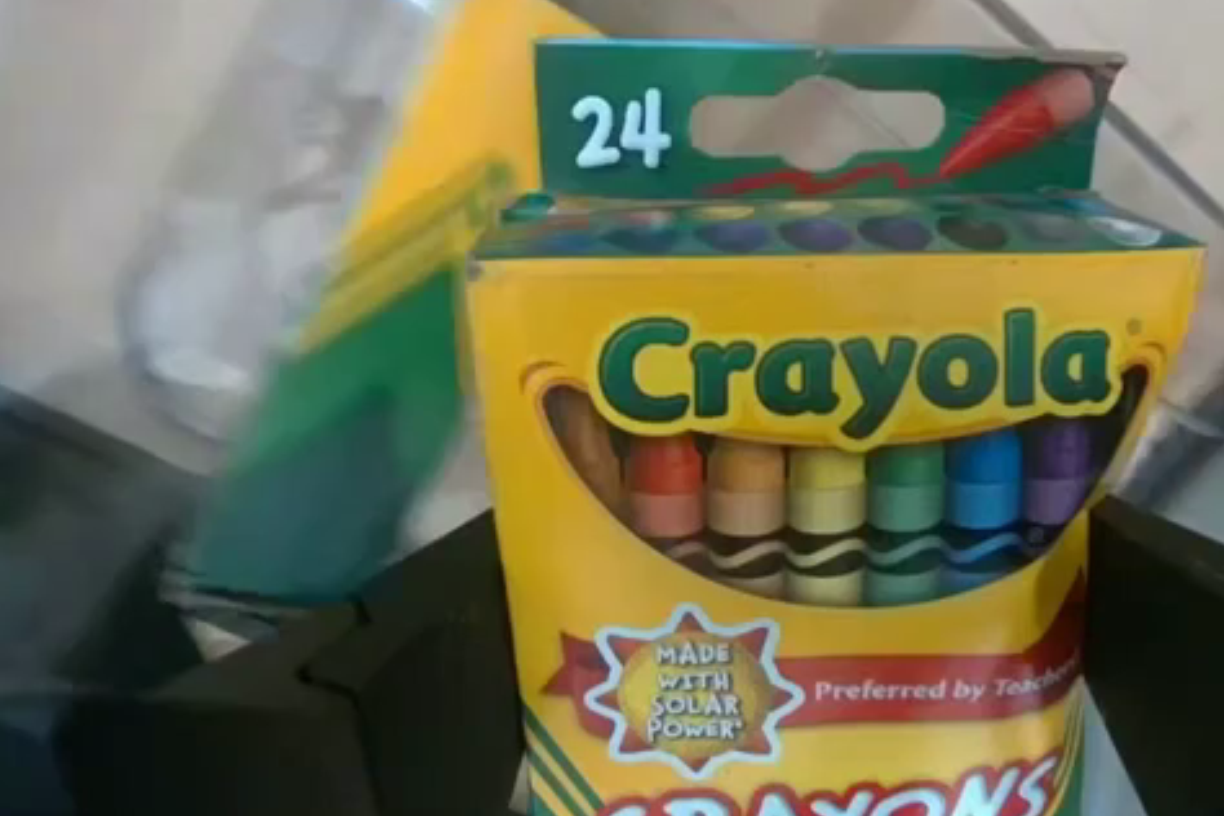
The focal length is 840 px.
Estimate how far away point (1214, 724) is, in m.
0.074
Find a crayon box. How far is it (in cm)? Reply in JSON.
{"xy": [822, 365], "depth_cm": 7.4}
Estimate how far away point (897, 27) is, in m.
0.184
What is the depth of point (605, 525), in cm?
7.7
